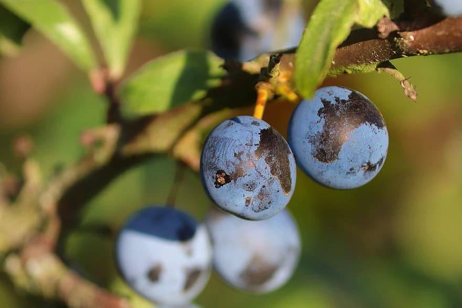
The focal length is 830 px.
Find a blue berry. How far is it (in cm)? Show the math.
Position in the image: (338, 138)
Endpoints: (310, 100), (370, 180)
Size in pixels = √((370 - 310)² + (180 - 100)²) = 100 px
Physical size ≈ 1.2 cm
Depth = focal length · physical size / size in pixels = 830 · 1.2 / 100 = 10.0 cm
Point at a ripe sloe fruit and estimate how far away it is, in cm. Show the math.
Position in the image: (248, 168)
Endpoints: (224, 120), (272, 215)
Size in pixels = √((272 - 224)² + (215 - 120)²) = 106 px
Physical size ≈ 1.2 cm
Depth = focal length · physical size / size in pixels = 830 · 1.2 / 106 = 9.4 cm
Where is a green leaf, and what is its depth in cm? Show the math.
Position in the image: (170, 82)
Endpoints: (122, 102), (221, 61)
Size in pixels = √((221 - 122)² + (102 - 61)²) = 107 px
Physical size ≈ 1.5 cm
Depth = focal length · physical size / size in pixels = 830 · 1.5 / 107 = 11.6 cm
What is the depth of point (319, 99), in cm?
10.0
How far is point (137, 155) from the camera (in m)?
0.138
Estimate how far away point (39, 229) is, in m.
0.159
